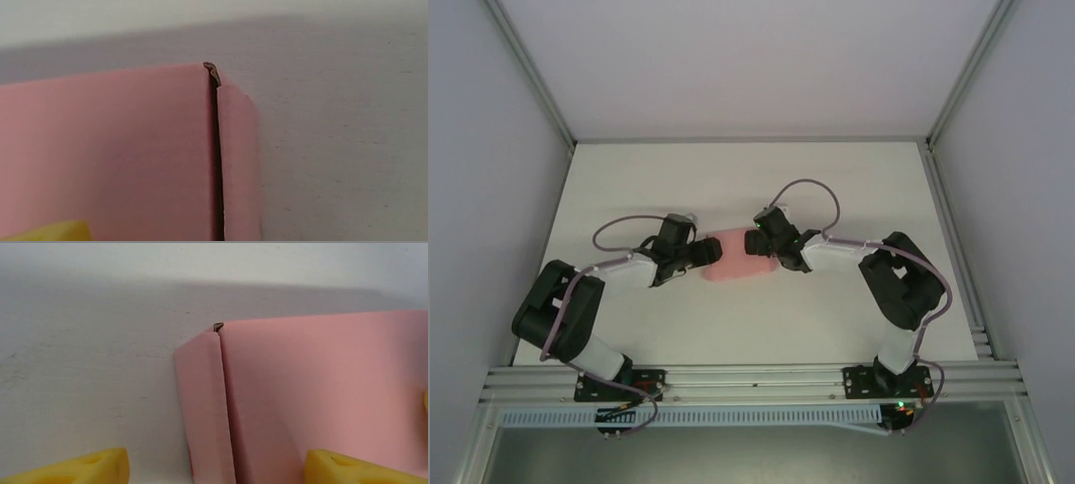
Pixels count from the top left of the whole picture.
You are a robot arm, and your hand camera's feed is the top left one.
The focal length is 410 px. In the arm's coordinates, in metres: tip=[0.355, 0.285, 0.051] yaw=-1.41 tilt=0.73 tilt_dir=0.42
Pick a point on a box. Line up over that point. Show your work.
Box: at (78, 152)
Where the gripper would land: (284, 219)
Gap right in the image ~ -0.048 m
Gap up in the image ~ 0.019 m
Image right, in the arm's axes = (cos(yaw), sin(yaw)) = (cos(-1.41), sin(-1.41)) = (0.160, -0.987)
Image up, in the arm's axes = (-sin(yaw), cos(yaw)) = (0.987, 0.160)
Move = gap right * image right + gap up * image up = -0.048 * (0.160, -0.987) + 0.019 * (0.987, 0.160) = (0.011, 0.050) m
Goal = tip + move = (0.355, 0.285) + (0.011, 0.050) = (0.366, 0.335) m
Length of the move = sqrt(0.011**2 + 0.050**2) = 0.051 m
Already lined up (within 0.02 m)? 0.051 >= 0.02, so no
